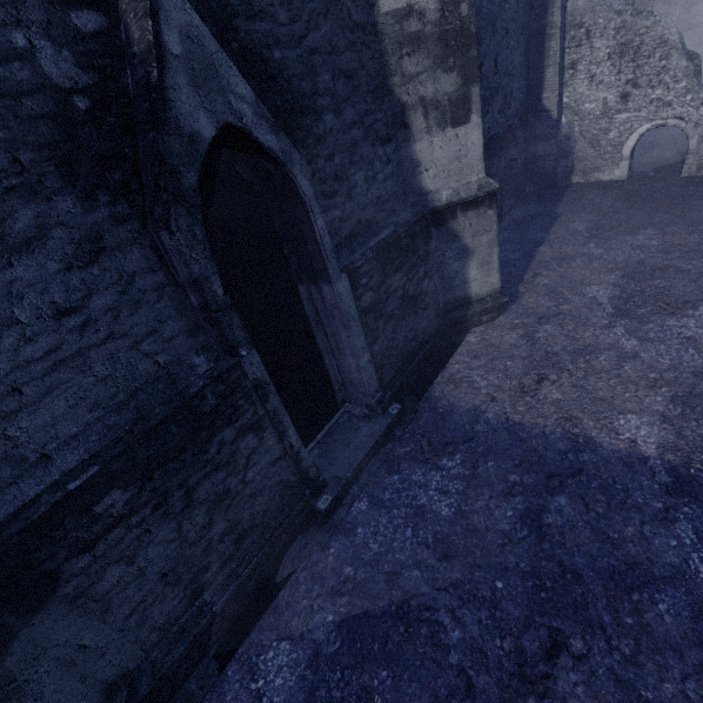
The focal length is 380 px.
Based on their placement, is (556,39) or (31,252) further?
(556,39)

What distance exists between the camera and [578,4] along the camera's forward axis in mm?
9428

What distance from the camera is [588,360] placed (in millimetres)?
5629

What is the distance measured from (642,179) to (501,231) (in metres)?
4.52

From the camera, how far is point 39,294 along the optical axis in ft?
8.39

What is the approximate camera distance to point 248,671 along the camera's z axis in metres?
3.63

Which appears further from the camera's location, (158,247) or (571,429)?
(571,429)

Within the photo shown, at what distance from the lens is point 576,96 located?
34.6 ft

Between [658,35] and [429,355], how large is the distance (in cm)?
1014

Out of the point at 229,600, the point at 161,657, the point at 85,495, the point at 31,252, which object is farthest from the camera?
the point at 229,600

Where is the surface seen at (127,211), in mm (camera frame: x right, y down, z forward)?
(-1716, -1081, 2869)

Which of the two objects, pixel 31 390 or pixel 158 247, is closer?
pixel 31 390

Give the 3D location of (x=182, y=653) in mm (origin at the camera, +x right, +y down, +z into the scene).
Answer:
(-1557, 2782, 3564)

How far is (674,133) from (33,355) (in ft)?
62.4

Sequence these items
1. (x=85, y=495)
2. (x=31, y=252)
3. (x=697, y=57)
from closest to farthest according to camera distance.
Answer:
(x=31, y=252) → (x=85, y=495) → (x=697, y=57)

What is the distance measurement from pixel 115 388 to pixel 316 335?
2.61m

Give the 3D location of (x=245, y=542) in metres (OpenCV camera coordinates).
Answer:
(-1.13, 2.03, 4.08)

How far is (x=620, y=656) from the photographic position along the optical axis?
3039 millimetres

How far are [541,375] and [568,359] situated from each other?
21.8 inches

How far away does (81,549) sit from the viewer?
284 cm

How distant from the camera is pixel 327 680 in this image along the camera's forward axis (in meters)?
3.42

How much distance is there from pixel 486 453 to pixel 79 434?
4.31 m

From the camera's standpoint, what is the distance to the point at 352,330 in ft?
15.9
